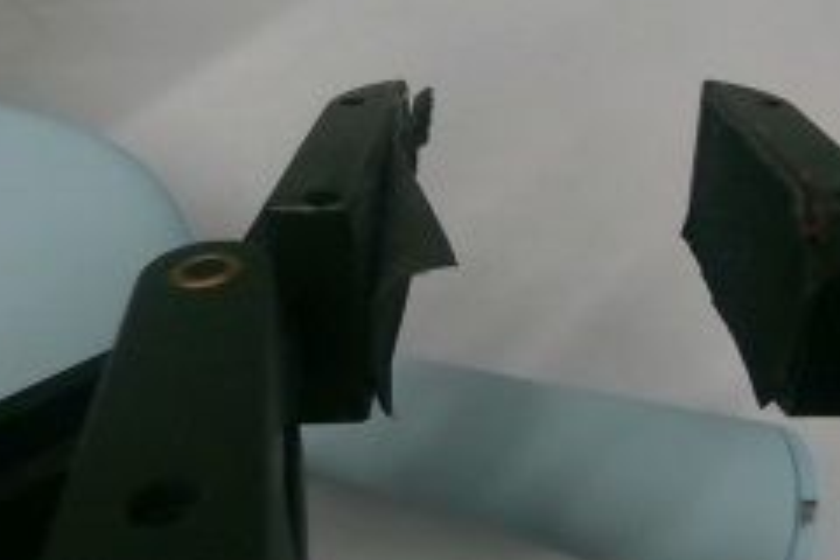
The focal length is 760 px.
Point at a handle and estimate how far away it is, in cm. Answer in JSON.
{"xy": [600, 474], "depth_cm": 11.9}
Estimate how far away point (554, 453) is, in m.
0.120
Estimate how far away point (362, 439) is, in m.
0.122
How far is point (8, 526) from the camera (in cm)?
6.3
